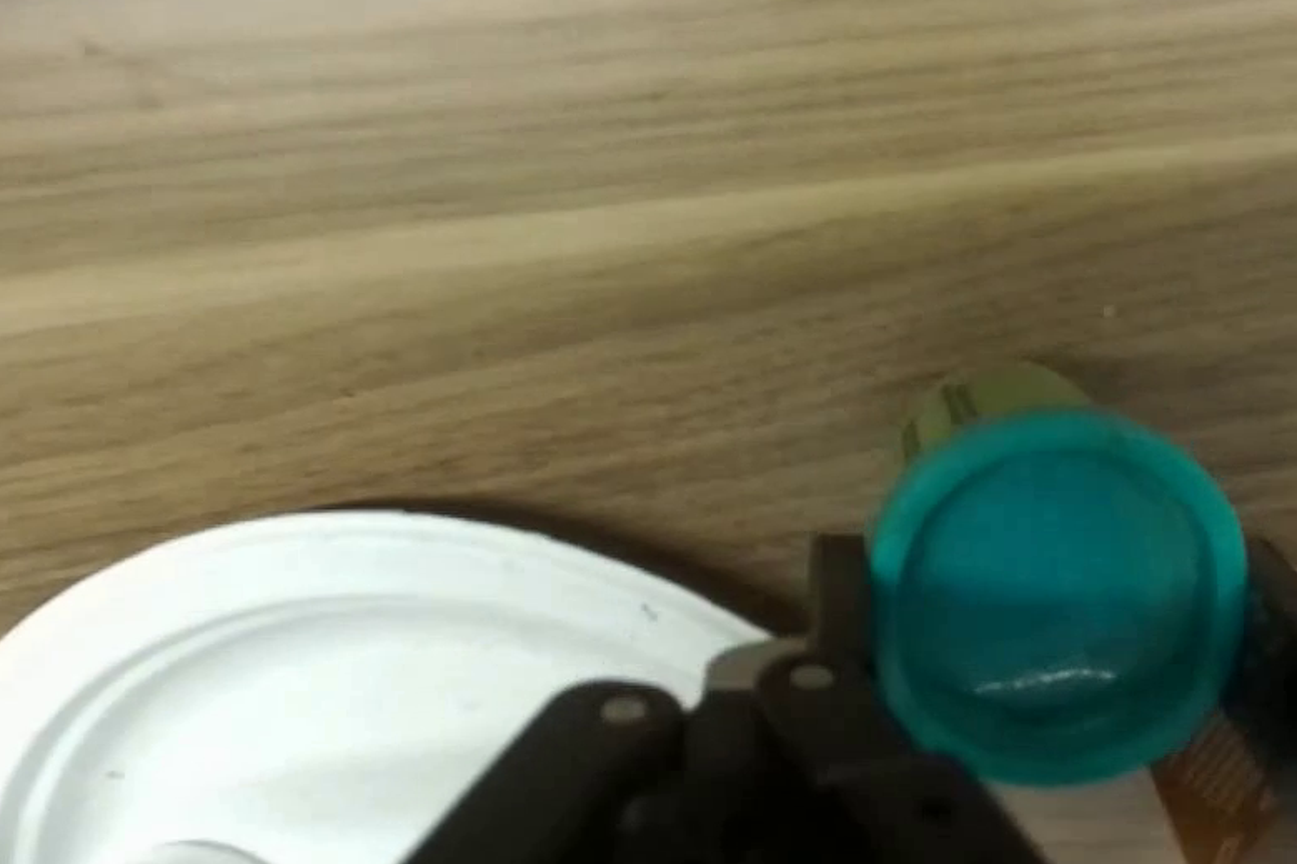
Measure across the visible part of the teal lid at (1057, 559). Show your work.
Physical size ≈ 5.1 cm
Opposite edges: (1053, 405), (1065, 786)
Apparent size = sqrt((1065 - 1053)^2 + (786 - 405)^2) = 381 px
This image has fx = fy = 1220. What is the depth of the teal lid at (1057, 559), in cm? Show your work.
Depth = focal length * physical size / apparent size = 1220 * 5.1 / 381 = 16.3 cm
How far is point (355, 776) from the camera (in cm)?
25.5
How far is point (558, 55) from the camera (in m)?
0.21
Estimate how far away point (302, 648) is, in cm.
24.1
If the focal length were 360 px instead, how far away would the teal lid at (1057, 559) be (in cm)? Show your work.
Depth = focal length * physical size / apparent size = 360 * 5.1 / 381 = 4.8 cm
